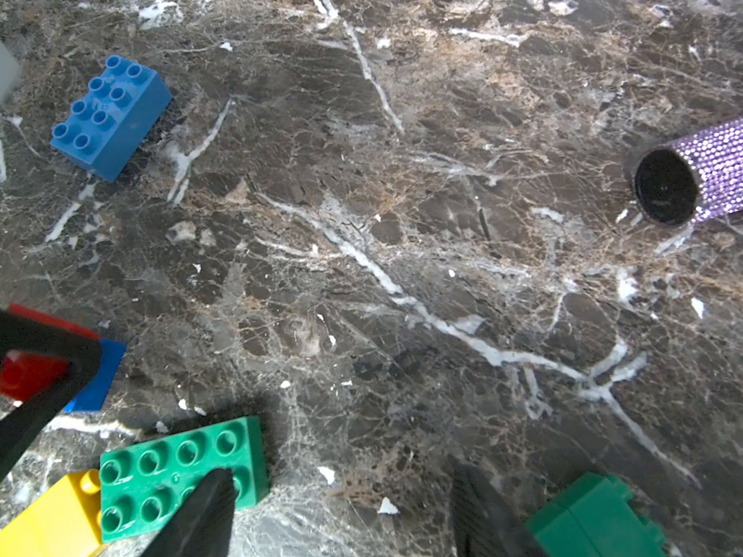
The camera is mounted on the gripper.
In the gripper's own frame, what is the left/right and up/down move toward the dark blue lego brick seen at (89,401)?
Left by 0.116 m, down by 0.042 m.
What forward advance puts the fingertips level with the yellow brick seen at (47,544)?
~0.030 m.
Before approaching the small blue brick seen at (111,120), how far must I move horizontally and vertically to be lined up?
Left by 0.126 m, up by 0.063 m.
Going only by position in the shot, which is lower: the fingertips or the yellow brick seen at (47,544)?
The yellow brick seen at (47,544).
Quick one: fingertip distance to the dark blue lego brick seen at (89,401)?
~0.141 m.
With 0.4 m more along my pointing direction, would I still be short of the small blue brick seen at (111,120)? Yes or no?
No.
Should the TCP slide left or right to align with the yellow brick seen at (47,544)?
Left.
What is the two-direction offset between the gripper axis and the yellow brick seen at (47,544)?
Left by 0.121 m, down by 0.078 m.
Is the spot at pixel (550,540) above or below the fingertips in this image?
Below.
